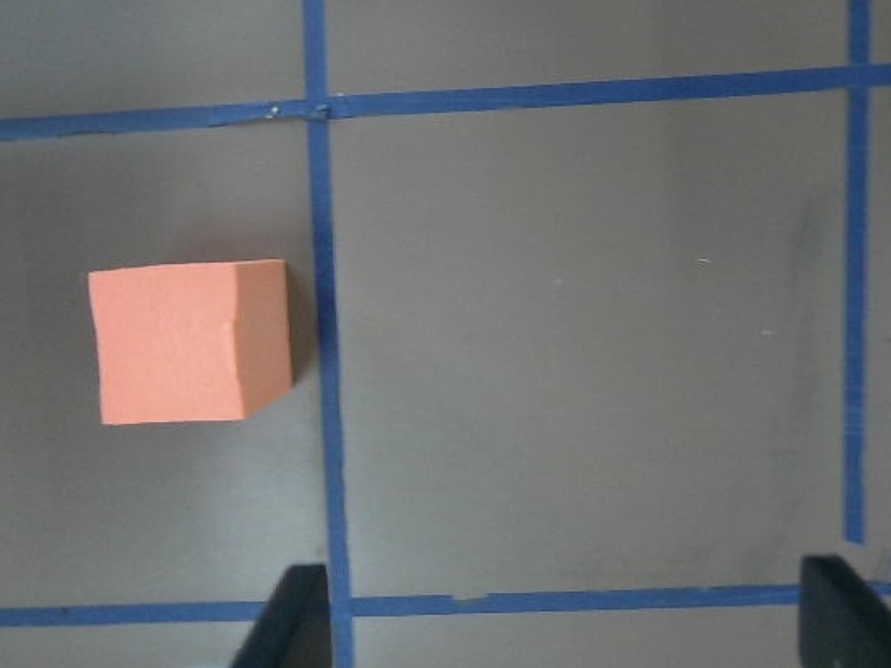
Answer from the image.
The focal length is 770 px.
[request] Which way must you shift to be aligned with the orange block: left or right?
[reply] left
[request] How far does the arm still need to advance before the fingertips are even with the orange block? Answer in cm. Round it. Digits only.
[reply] 15
